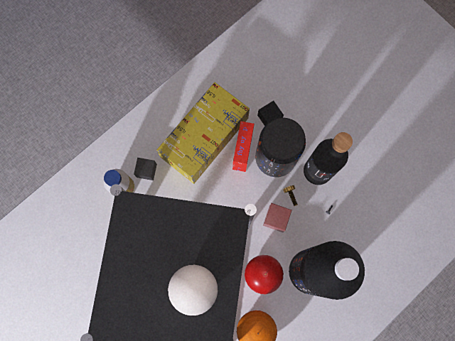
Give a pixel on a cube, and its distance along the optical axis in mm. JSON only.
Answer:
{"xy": [277, 217], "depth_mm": 976}

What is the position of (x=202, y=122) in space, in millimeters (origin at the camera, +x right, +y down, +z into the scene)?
(-48, -94, 990)

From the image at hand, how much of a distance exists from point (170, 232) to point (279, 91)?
1.472ft

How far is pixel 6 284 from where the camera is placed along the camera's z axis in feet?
3.250

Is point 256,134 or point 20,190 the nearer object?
point 256,134

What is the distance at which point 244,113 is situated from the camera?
0.994 meters

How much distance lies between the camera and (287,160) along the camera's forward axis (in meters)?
0.903

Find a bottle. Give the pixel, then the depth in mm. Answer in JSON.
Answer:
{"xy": [119, 180], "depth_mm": 922}

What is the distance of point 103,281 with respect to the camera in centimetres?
75.3

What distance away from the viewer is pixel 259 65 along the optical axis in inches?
42.77

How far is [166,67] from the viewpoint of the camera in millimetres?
1958

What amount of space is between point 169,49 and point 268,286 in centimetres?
128.6

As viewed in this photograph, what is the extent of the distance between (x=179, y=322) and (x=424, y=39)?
797mm

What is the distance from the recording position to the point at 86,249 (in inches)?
39.57

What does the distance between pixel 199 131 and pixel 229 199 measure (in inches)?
5.99

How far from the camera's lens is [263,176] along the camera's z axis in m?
1.036

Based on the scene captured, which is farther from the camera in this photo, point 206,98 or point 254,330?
point 206,98

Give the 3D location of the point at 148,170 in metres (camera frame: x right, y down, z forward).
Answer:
(-0.157, -0.001, 1.002)

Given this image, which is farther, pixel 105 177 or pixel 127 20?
pixel 127 20
